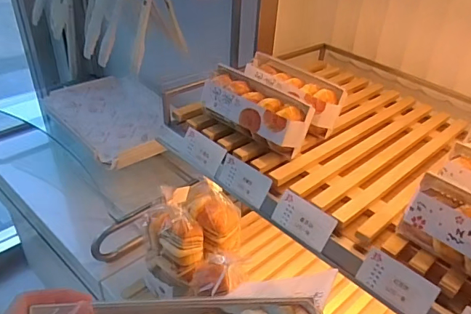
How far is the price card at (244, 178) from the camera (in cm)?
62.8
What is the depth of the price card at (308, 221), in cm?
57.0
